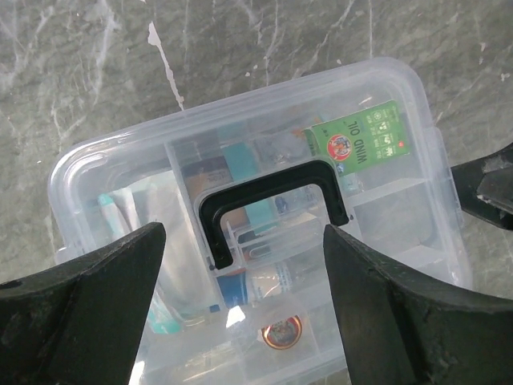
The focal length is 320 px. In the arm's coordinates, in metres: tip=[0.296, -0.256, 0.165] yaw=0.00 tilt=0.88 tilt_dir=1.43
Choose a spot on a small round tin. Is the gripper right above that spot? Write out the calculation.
Small round tin: at (280, 331)
Going straight down, the gripper lands at: (252, 229)
Offset right in the image ≈ 0.021 m
Offset up in the image ≈ -0.067 m
Image right, in the arm's axes = (cos(yaw), sin(yaw)) = (cos(0.00), sin(0.00)) = (1.000, 0.000)
Image up, in the arm's axes = (-sin(yaw), cos(yaw)) = (0.000, 1.000)
Move = offset right × image right + offset up × image up = 0.021 × (1.000, 0.000) + (-0.067) × (0.000, 1.000) = (0.021, -0.067) m
Goal = tip + move = (0.296, -0.256) + (0.021, -0.067) = (0.317, -0.323) m
Length of the move = √(0.021² + (-0.067)²) = 0.070 m
Lined up (within 0.02 m)? 0.070 ≥ 0.02, so no
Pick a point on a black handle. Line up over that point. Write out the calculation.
Black handle: at (268, 185)
Going straight down, the gripper lands at: (252, 229)
Offset right in the image ≈ 0.009 m
Offset up in the image ≈ 0.024 m
Image right, in the arm's axes = (cos(yaw), sin(yaw)) = (cos(0.00), sin(0.00)) = (1.000, 0.000)
Image up, in the arm's axes = (-sin(yaw), cos(yaw)) = (0.000, 1.000)
Move = offset right × image right + offset up × image up = 0.009 × (1.000, 0.000) + 0.024 × (0.000, 1.000) = (0.009, 0.024) m
Goal = tip + move = (0.296, -0.256) + (0.009, 0.024) = (0.305, -0.232) m
Length of the move = √(0.009² + 0.024²) = 0.026 m
Lined up before moving (within 0.02 m)? 0.026 ≥ 0.02, so no
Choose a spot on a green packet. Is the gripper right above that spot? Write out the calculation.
Green packet: at (360, 144)
Going straight down, the gripper lands at: (252, 229)
Offset right in the image ≈ 0.065 m
Offset up in the image ≈ 0.048 m
Image right, in the arm's axes = (cos(yaw), sin(yaw)) = (cos(0.00), sin(0.00)) = (1.000, 0.000)
Image up, in the arm's axes = (-sin(yaw), cos(yaw)) = (0.000, 1.000)
Move = offset right × image right + offset up × image up = 0.065 × (1.000, 0.000) + 0.048 × (0.000, 1.000) = (0.065, 0.048) m
Goal = tip + move = (0.296, -0.256) + (0.065, 0.048) = (0.361, -0.208) m
Length of the move = √(0.065² + 0.048²) = 0.081 m
Lined up (within 0.02 m)? 0.081 ≥ 0.02, so no
